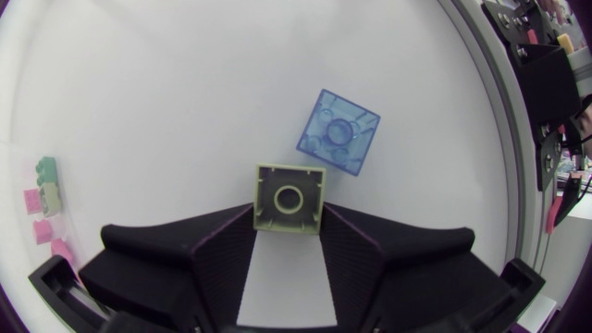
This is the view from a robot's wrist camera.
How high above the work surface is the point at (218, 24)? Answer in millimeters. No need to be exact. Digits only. 0
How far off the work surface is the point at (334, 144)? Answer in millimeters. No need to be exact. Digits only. 21
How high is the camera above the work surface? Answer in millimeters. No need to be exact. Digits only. 116
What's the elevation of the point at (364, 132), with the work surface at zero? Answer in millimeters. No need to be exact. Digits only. 22
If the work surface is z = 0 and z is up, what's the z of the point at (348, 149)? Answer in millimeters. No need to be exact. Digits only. 21
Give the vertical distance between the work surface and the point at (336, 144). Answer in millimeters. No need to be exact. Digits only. 21
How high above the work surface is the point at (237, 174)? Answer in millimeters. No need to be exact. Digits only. 0
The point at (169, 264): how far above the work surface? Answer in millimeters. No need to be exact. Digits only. 79
